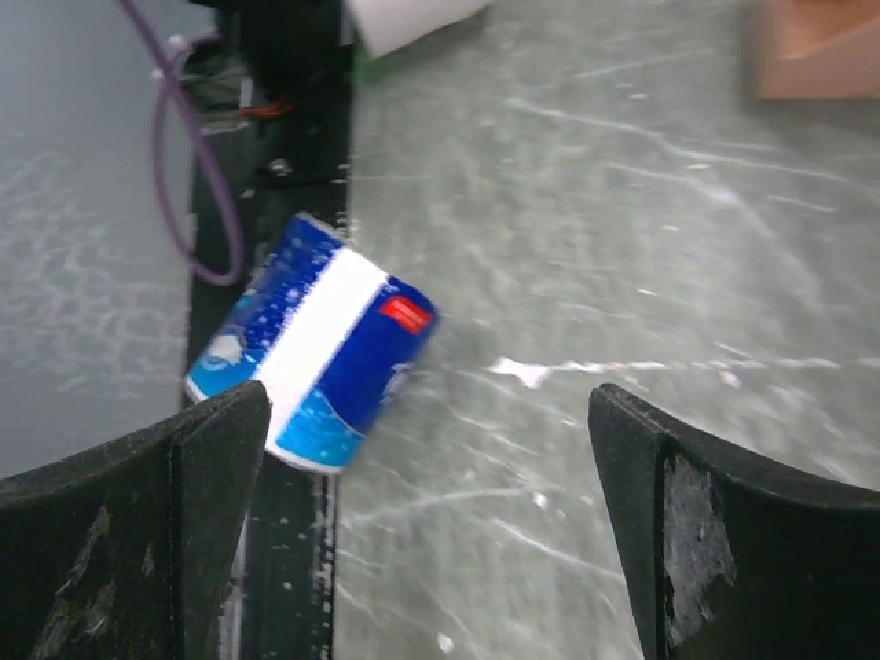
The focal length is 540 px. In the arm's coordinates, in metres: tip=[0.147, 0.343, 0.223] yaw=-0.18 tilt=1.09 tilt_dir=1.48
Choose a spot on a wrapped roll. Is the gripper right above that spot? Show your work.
Wrapped roll: pixel (311, 344)
Where the gripper would land: (497, 414)
Gap right in the picture: about -0.085 m
Gap up in the picture: about 0.031 m
Picture right, in the arm's axes = (cos(yaw), sin(yaw)) = (cos(-0.18), sin(-0.18)) = (0.984, -0.179)
Picture up, in the arm's axes = (-sin(yaw), cos(yaw)) = (0.179, 0.984)
Move = gap right * picture right + gap up * picture up = -0.085 * (0.984, -0.179) + 0.031 * (0.179, 0.984) = (-0.078, 0.046) m
Target = tip + move = (0.147, 0.343) + (-0.078, 0.046) = (0.069, 0.389) m
Distance to move = sqrt((-0.078)^2 + 0.046^2) = 0.091 m
Lined up (within 0.02 m)? 0.091 >= 0.02, so no
